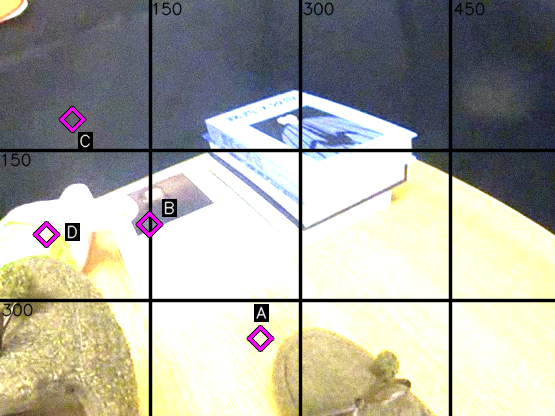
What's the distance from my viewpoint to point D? 0.370 m
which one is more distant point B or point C point C
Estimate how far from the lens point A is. 0.351 m
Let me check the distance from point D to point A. 0.249 m
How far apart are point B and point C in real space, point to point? 0.323 m
